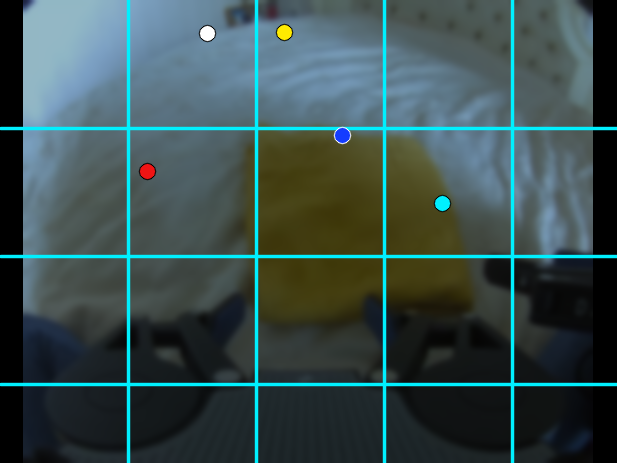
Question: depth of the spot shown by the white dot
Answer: about 1277 mm

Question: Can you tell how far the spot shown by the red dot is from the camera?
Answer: about 315 mm

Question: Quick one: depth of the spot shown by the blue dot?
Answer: about 321 mm

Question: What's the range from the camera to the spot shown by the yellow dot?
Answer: about 735 mm

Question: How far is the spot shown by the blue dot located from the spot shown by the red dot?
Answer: about 269 mm

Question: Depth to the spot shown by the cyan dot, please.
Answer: about 256 mm

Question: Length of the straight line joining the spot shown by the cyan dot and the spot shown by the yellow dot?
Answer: about 874 mm

